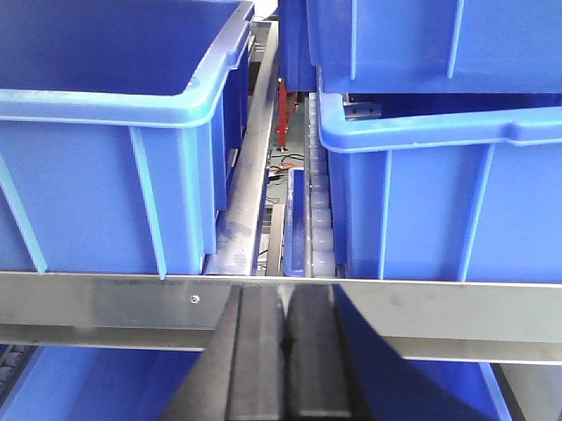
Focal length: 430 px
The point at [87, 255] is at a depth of 0.35 m.
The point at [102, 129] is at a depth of 0.28 m.
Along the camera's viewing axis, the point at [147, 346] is 0.40 m out.
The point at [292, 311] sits 0.10 m from the camera.
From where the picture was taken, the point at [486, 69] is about 0.31 m away.
